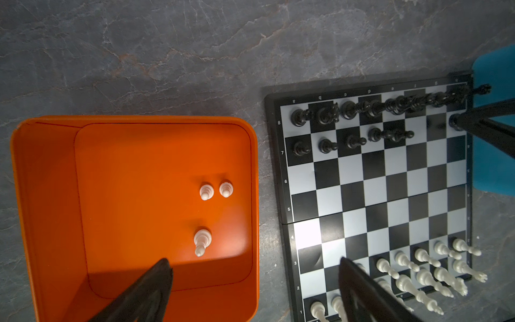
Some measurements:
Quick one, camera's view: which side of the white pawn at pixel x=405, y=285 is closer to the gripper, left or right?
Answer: Left.
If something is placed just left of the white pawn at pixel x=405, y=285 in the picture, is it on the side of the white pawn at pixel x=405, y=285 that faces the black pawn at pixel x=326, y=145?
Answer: Yes.
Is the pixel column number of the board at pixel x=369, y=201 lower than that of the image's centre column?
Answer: No.
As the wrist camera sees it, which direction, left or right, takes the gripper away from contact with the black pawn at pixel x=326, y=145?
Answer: Left.
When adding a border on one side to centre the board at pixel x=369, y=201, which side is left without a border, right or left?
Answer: Left.
